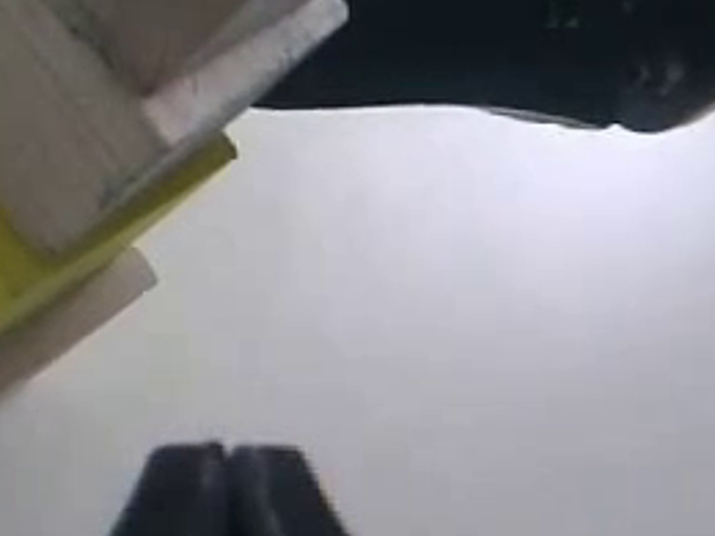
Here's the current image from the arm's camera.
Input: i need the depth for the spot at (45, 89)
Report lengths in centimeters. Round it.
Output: 20 centimeters.
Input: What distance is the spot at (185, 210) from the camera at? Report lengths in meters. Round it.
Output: Estimated at 0.42 meters.
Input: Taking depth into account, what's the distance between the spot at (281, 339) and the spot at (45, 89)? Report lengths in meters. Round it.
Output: About 0.23 meters, straight-line.
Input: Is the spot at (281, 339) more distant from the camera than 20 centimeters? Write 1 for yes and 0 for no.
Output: 1
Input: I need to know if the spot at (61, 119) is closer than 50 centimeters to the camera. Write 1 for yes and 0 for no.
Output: 1
